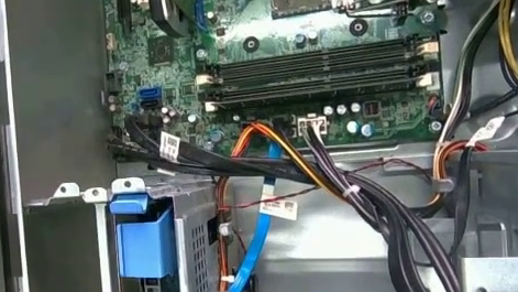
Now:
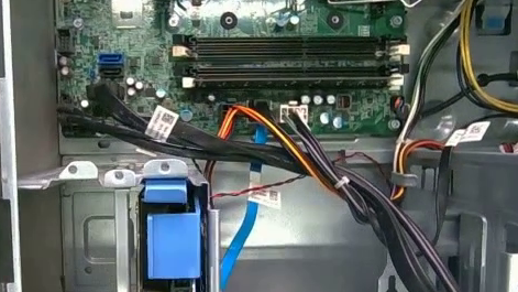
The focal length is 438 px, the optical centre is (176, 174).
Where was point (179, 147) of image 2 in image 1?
[191, 165]
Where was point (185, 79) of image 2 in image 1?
[207, 104]
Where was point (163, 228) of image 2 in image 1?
[130, 235]
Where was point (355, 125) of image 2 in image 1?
[390, 130]
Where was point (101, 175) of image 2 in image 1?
[83, 193]
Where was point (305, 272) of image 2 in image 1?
[353, 285]
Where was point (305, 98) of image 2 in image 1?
[327, 109]
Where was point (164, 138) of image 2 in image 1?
[174, 159]
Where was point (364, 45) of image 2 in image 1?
[390, 48]
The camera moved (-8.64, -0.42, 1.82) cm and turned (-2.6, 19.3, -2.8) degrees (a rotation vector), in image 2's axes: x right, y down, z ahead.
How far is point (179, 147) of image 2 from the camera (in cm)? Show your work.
Same point in image 1: (191, 165)
Lens distortion: small
Without the rotation = (191, 165) rotated by (2.6, -19.3, 2.8) degrees = (40, 141)
Parallax in x = 40 - 179 = -139 px
Pixels from centre = 40 - 176 = -136 px
Depth = (focal length · move right - pixels from centre · move ahead) / parallax = (438 · (-8.64) - (-136) · 1.82) / (-139) = (-3784.32 - (-247.52)) / (-139) = -3536.8 / (-139) = 25.4 cm
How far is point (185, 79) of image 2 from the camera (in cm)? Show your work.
Same point in image 1: (207, 104)
Lens distortion: small
Without the rotation = (207, 104) rotated by (2.6, -19.3, 2.8) degrees = (60, 79)
Parallax in x = 60 - 185 = -125 px
Pixels from centre = 60 - 176 = -116 px
Depth = (focal length · move right - pixels from centre · move ahead) / parallax = (438 · (-8.64) - (-116) · 1.82) / (-125) = (-3784.32 - (-211.12)) / (-125) = -3573.2 / (-125) = 28.6 cm
